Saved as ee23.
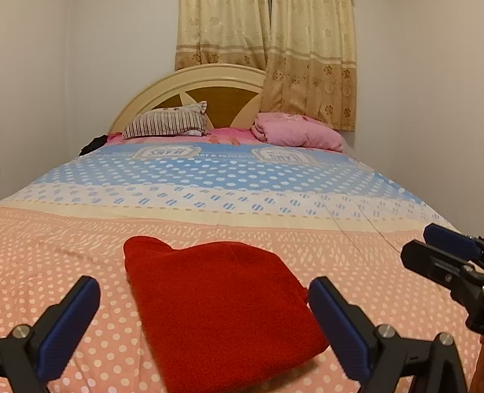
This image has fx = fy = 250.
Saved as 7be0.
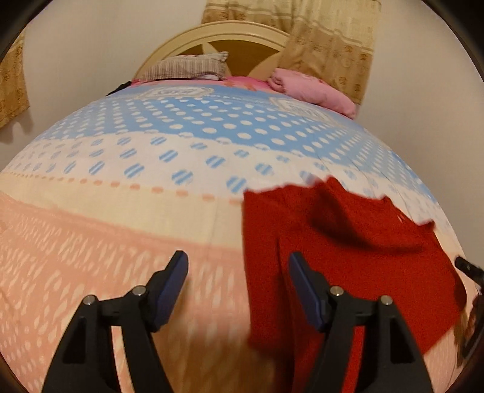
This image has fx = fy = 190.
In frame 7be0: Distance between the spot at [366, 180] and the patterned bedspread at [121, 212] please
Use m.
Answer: 0.44 meters
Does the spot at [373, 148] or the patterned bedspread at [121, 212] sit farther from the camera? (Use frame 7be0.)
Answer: the spot at [373, 148]
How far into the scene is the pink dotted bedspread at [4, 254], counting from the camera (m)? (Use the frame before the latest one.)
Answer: 0.32 meters
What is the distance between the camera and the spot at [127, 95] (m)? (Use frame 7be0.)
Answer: 0.63 meters
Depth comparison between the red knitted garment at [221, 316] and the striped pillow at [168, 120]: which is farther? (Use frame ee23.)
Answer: the striped pillow
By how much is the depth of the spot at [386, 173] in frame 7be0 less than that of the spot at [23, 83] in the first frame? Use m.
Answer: 0.77 meters
